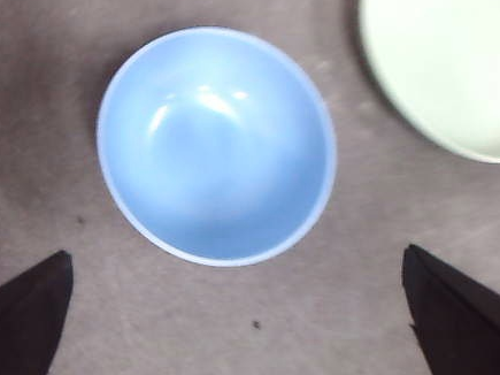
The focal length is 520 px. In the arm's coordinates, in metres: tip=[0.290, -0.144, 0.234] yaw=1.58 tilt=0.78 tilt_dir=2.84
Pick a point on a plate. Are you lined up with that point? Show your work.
Plate: at (471, 43)
Where the gripper would land if lowered straight down: (140, 313)
Offset right in the image: about 0.258 m
Offset up in the image: about 0.216 m
Image right, in the arm's axes = (cos(yaw), sin(yaw)) = (cos(1.58), sin(1.58)) = (-0.009, 1.000)
Image up, in the arm's axes = (-sin(yaw), cos(yaw)) = (-1.000, -0.009)
Move = offset right * image right + offset up * image up = 0.258 * (-0.009, 1.000) + 0.216 * (-1.000, -0.009) = (-0.218, 0.256) m
Target = tip + move = (0.290, -0.144) + (-0.218, 0.256) = (0.072, 0.112) m
Length of the move = sqrt((-0.218)^2 + 0.256^2) = 0.336 m
Lined up (within 0.02 m)? 0.336 >= 0.02, so no
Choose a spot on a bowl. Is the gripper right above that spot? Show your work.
Bowl: at (216, 147)
Where the gripper would land if lowered straight down: (140, 313)
Offset right in the image: about 0.041 m
Offset up in the image: about 0.102 m
Image right, in the arm's axes = (cos(yaw), sin(yaw)) = (cos(1.58), sin(1.58)) = (-0.009, 1.000)
Image up, in the arm's axes = (-sin(yaw), cos(yaw)) = (-1.000, -0.009)
Move = offset right * image right + offset up * image up = 0.041 * (-0.009, 1.000) + 0.102 * (-1.000, -0.009) = (-0.102, 0.040) m
Target = tip + move = (0.290, -0.144) + (-0.102, 0.040) = (0.188, -0.104) m
Length of the move = sqrt((-0.102)^2 + 0.040^2) = 0.110 m
Lined up (within 0.02 m)? 0.110 >= 0.02, so no
